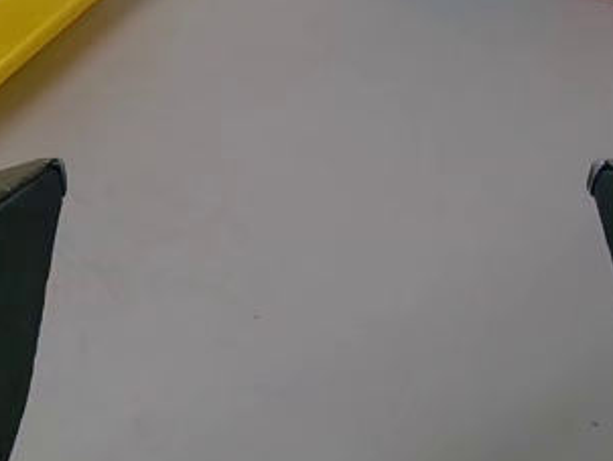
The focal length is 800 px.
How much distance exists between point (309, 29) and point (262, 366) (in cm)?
13.6

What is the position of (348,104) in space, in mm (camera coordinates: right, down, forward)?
(15, -46, 290)

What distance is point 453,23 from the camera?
30.4 centimetres

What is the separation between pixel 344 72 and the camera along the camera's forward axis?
0.975 feet

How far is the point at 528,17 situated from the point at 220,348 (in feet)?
0.553

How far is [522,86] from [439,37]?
3.8 cm

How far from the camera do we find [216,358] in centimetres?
24.8

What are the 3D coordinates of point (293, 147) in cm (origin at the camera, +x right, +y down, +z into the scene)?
(-0.5, -3.0, 28.3)

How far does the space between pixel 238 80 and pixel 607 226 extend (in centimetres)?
21.4

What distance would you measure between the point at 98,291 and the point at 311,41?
0.125 m

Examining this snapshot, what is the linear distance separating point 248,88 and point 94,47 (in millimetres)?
69

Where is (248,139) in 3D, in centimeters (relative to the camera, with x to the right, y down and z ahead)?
(-2.1, -3.3, 28.7)

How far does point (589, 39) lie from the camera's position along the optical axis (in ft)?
0.958

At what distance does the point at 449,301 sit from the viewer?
0.817 ft

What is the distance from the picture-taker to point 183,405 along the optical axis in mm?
241

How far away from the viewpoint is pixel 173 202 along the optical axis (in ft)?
0.906

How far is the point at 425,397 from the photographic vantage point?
0.235 meters

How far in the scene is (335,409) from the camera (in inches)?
9.30
